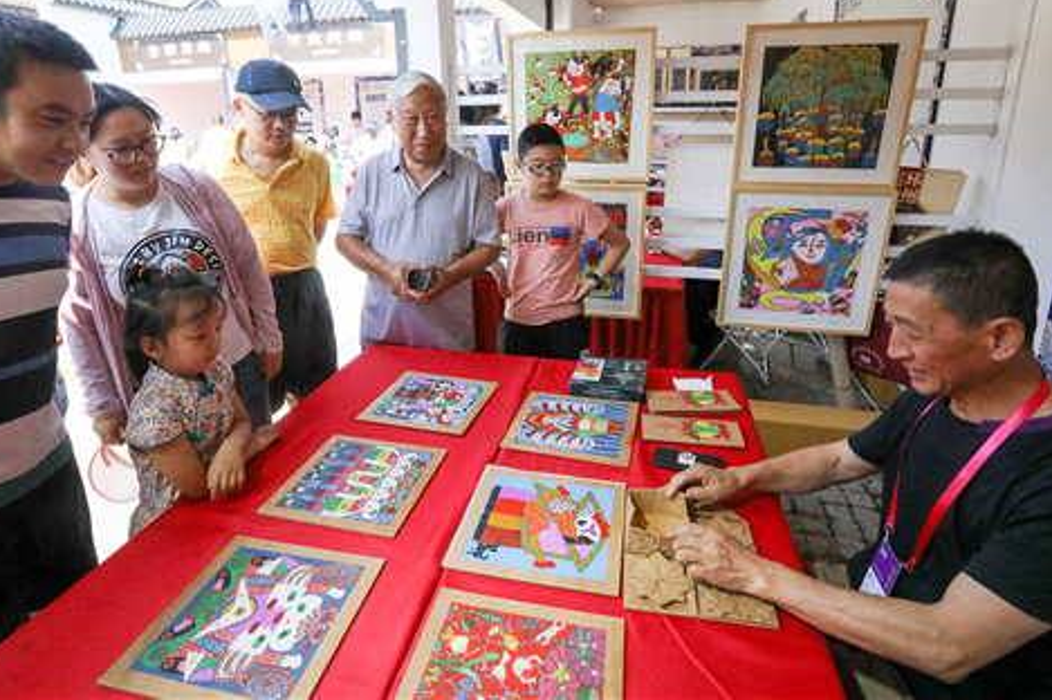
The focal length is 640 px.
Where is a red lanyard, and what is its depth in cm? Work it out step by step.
Location: (965, 470)
Edge pixels: (889, 532), (1046, 378)
Size in pixels = √((1046 - 889)² + (532 - 378)²) = 220 px
Actual size ≈ 38.3 cm
Distance from the camera = focal length · actual size / size in pixels = 640 · 38.3 / 220 = 111.4 cm
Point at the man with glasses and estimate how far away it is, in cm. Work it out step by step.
Location: (283, 220)
Edge pixels: (261, 59), (310, 391)
Size in pixels = √((310 - 261)² + (391 - 59)²) = 336 px
Actual size ≈ 109.9 cm
Distance from the camera = focal length · actual size / size in pixels = 640 · 109.9 / 336 = 209.3 cm
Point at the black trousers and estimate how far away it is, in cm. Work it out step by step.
Location: (546, 339)
Edge pixels: (496, 339), (588, 337)
Size in pixels = √((588 - 496)² + (339 - 337)²) = 92 px
Actual size ≈ 31.5 cm
Distance from the camera = focal length · actual size / size in pixels = 640 · 31.5 / 92 = 219.1 cm
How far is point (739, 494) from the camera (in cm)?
128.4
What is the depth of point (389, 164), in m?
1.986
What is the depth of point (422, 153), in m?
1.931
